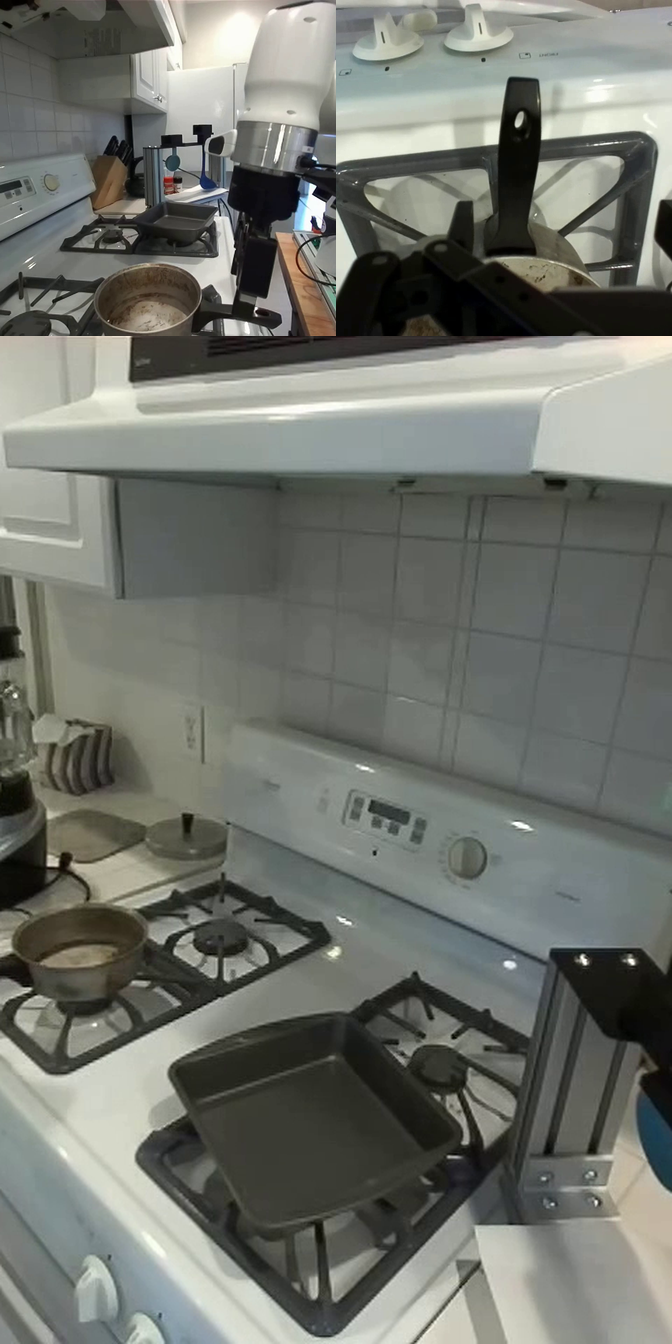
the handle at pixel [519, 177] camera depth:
19.2 centimeters.
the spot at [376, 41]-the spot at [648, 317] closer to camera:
The spot at [648, 317].
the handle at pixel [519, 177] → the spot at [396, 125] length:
11.4 centimeters.
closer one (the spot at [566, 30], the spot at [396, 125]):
The spot at [396, 125].
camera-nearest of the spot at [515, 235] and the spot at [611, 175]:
The spot at [515, 235].
